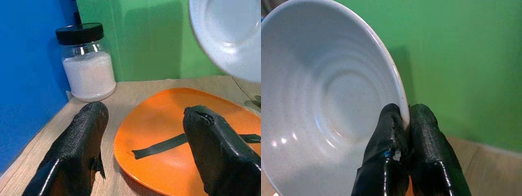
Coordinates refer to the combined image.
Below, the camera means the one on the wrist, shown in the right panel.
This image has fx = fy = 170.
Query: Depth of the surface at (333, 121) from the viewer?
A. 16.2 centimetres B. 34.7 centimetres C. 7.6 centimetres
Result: A. 16.2 centimetres
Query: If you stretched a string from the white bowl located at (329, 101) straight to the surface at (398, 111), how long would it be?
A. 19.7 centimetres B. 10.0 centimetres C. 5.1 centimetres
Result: B. 10.0 centimetres
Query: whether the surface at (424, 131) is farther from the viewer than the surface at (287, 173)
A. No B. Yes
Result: A. No
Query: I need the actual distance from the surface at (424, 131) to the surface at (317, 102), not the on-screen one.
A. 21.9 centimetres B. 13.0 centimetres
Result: B. 13.0 centimetres
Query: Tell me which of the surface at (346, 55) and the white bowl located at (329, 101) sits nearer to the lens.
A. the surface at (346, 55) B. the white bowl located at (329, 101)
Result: A. the surface at (346, 55)
